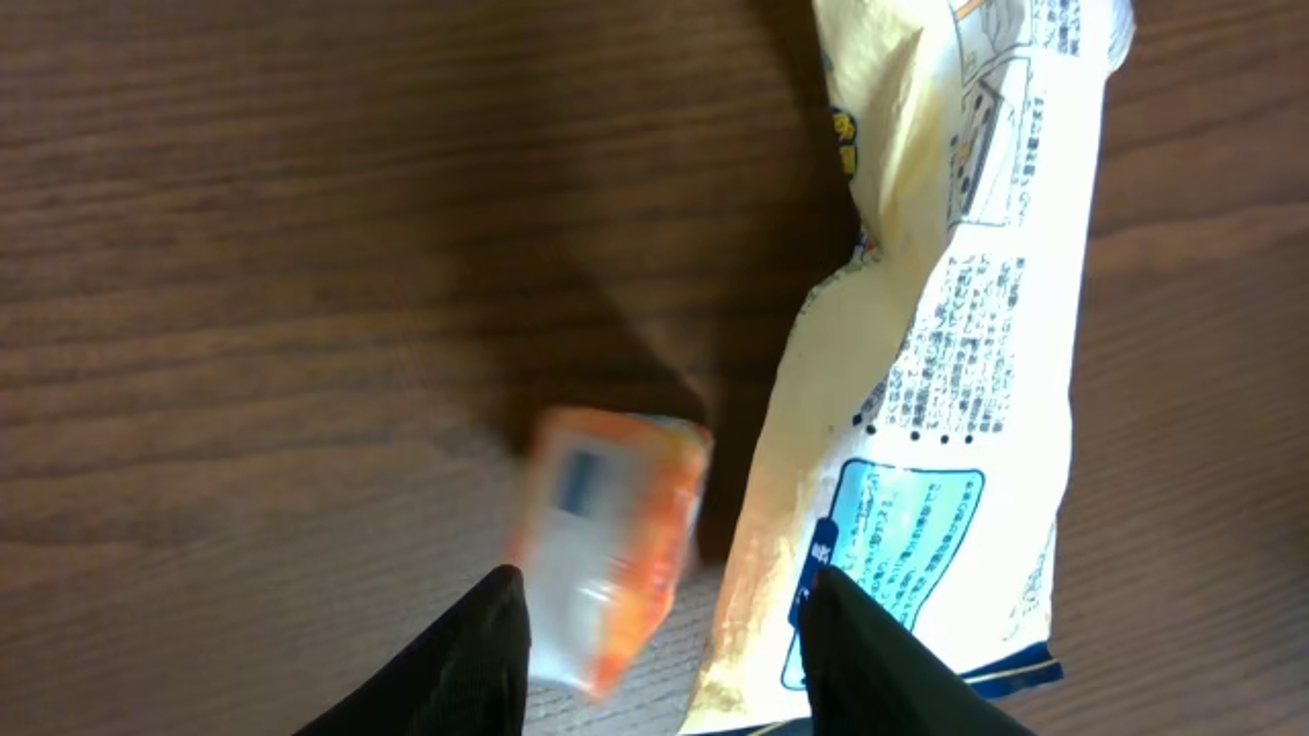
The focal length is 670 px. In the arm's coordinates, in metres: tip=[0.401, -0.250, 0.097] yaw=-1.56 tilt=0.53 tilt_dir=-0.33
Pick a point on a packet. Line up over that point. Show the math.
Packet: pixel (616, 467)
Going straight down, the gripper lands at: (603, 523)
Error right in the image ~ 0.003 m
Error up in the image ~ 0.013 m
Image right, in the arm's axes = (cos(yaw), sin(yaw)) = (cos(-1.56), sin(-1.56)) = (0.011, -1.000)
Image up, in the arm's axes = (-sin(yaw), cos(yaw)) = (1.000, 0.011)
Move = error right * image right + error up * image up = 0.003 * (0.011, -1.000) + 0.013 * (1.000, 0.011) = (0.013, -0.003) m
Goal = tip + move = (0.401, -0.250) + (0.013, -0.003) = (0.414, -0.253) m
Distance to move = sqrt(0.013**2 + (-0.003)**2) = 0.013 m
Lined up before moving (within 0.02 m)? 0.013 < 0.02, so yes
